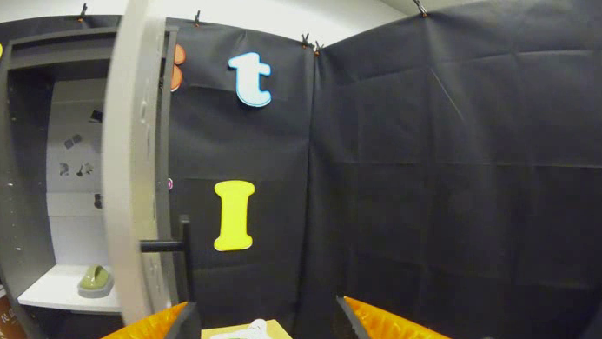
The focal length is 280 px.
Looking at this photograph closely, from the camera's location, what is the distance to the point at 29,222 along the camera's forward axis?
1.398 ft

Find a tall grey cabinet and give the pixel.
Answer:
(10, 191)

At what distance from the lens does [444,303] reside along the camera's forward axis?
0.710m

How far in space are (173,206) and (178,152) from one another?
0.233m

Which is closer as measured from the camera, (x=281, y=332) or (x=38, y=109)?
(x=38, y=109)

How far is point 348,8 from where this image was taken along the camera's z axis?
1577 mm

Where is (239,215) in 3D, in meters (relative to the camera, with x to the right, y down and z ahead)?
(-0.246, 0.210, 1.111)

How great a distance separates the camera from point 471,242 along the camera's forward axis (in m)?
0.681

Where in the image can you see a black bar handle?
(178, 248)

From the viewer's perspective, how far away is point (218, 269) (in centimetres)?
105.5

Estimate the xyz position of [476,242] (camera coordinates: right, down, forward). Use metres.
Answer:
(0.501, 0.223, 0.667)

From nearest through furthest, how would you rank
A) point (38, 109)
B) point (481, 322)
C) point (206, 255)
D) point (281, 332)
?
point (38, 109) < point (481, 322) < point (281, 332) < point (206, 255)

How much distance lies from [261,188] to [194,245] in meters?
0.382

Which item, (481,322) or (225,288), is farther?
(225,288)

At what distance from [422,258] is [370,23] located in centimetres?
167.5

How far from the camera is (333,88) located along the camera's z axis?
1236 mm

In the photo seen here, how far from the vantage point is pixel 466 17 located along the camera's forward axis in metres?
0.662

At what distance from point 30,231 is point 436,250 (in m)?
1.120

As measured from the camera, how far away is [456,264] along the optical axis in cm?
70.9
